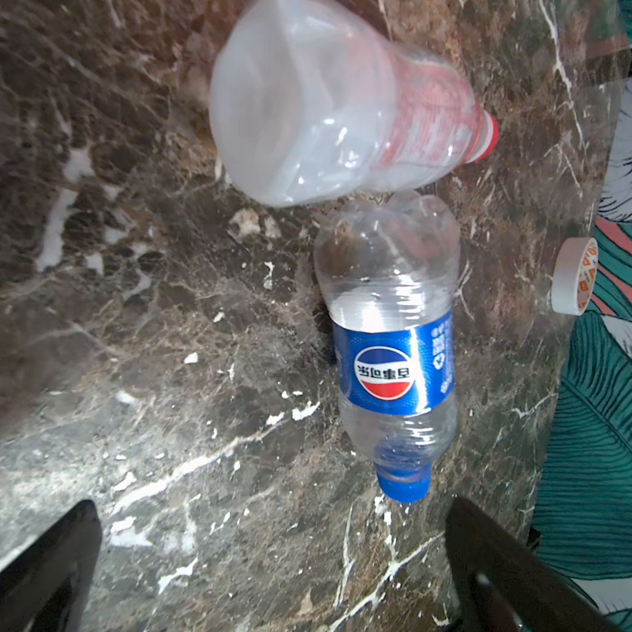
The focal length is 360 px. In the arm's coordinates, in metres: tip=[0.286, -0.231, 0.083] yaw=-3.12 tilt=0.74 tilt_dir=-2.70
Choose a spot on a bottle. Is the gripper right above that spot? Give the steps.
Bottle: at (385, 256)
Going straight down, the gripper lands at: (155, 420)
Gap right in the picture ≈ 0.096 m
Gap up in the picture ≈ 0.060 m
Picture right, in the arm's axes = (cos(yaw), sin(yaw)) = (cos(-3.12), sin(-3.12)) = (-1.000, -0.022)
Picture up, in the arm's axes = (-sin(yaw), cos(yaw)) = (0.022, -1.000)
Move = gap right × picture right + gap up × picture up = 0.096 × (-1.000, -0.022) + 0.060 × (0.022, -1.000) = (-0.095, -0.062) m
Target = tip + move = (0.286, -0.231) + (-0.095, -0.062) = (0.191, -0.293) m
Distance to move = √((-0.095)² + (-0.062)²) = 0.113 m
Lined up (within 0.02 m)? 0.113 ≥ 0.02, so no
